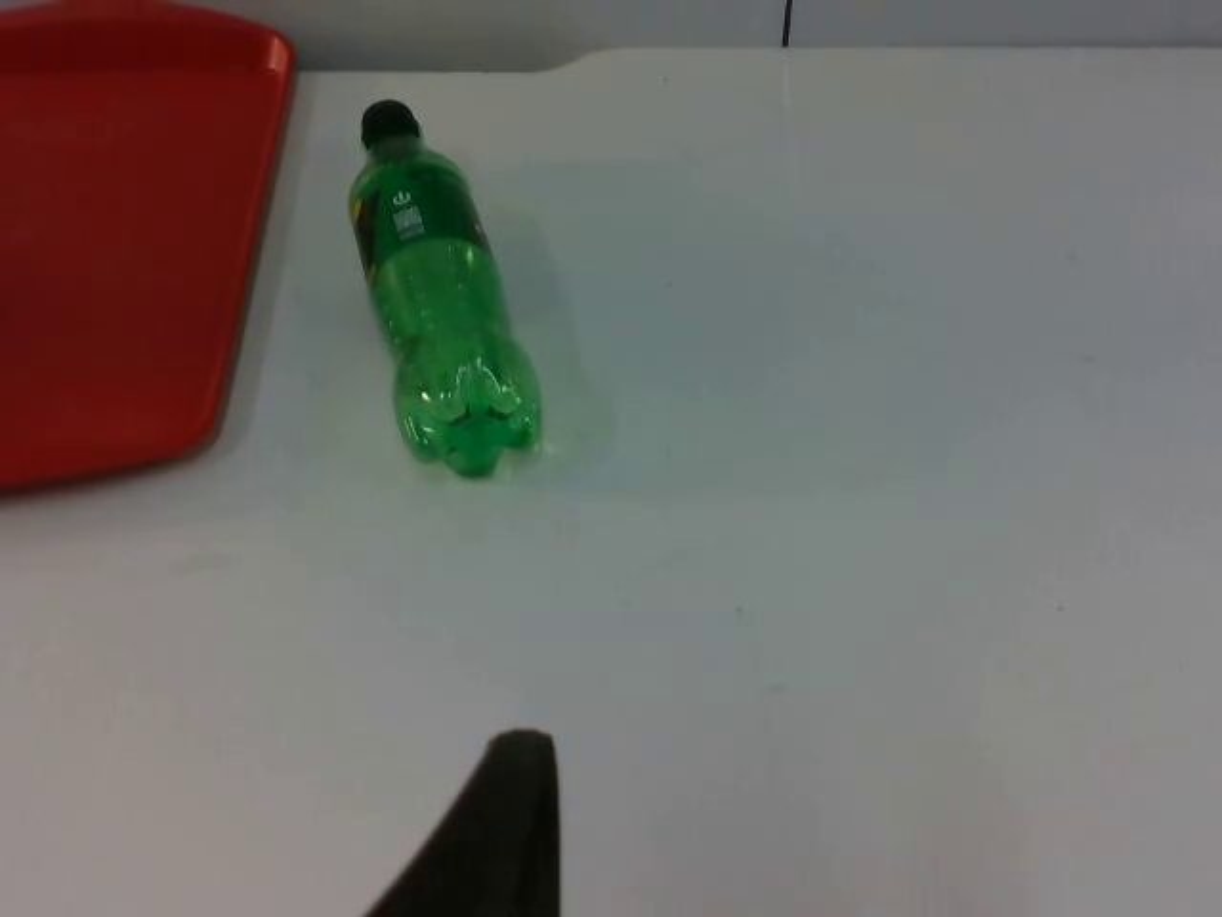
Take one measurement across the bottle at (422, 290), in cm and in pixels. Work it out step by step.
Real size ≈ 5.6 cm
Endpoints: (375, 302), (498, 272)
Apparent size = √((498 - 375)² + (302 - 272)²) = 127 px
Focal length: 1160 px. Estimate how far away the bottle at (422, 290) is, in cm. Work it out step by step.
Depth = focal length · real size / apparent size = 1160 · 5.6 / 127 = 51.1 cm
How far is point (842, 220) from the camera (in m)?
0.615
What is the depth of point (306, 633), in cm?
45.5
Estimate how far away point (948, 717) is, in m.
0.429
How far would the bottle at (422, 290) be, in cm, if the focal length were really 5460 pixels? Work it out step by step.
Depth = focal length · real size / apparent size = 5460 · 5.6 / 127 = 240.8 cm
